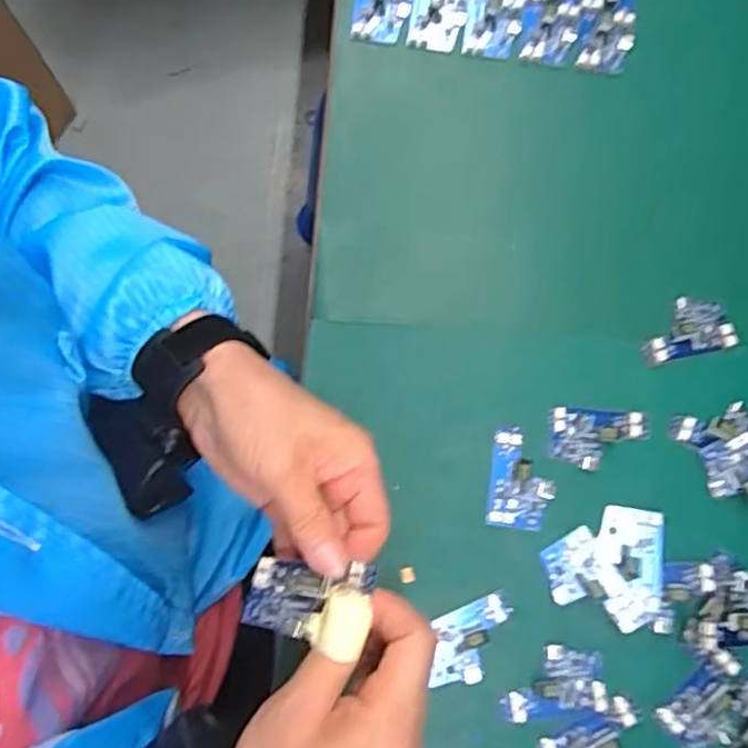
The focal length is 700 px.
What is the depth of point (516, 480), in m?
0.406
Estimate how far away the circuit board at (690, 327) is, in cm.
43.7
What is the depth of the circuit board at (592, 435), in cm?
41.9
